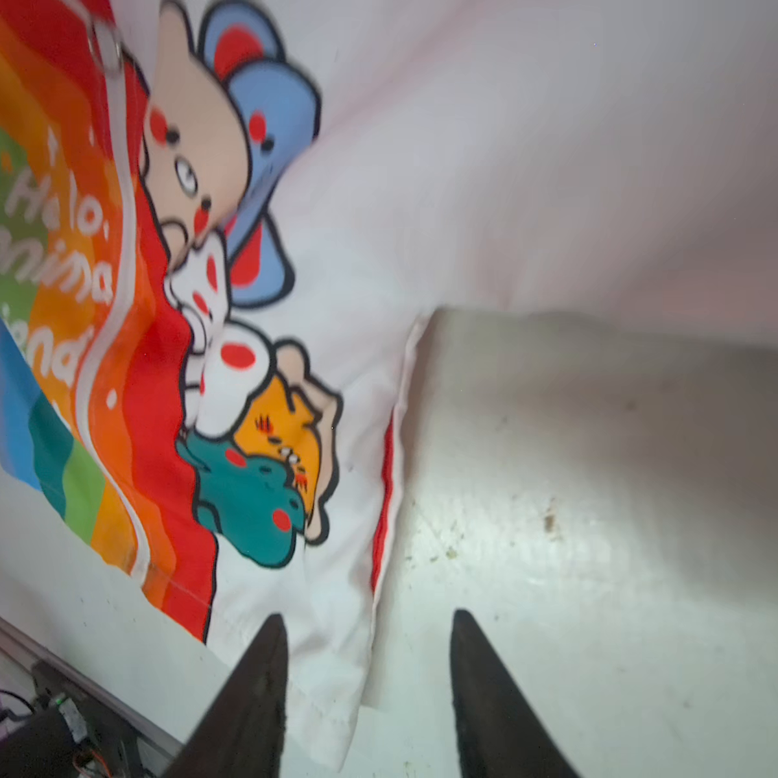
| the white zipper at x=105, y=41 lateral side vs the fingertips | Left |
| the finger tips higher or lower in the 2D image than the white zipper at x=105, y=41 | Lower |
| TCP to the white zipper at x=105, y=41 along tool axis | 19 cm |
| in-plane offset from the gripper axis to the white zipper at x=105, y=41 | Left 13 cm and up 13 cm |
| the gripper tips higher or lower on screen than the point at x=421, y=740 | Higher |
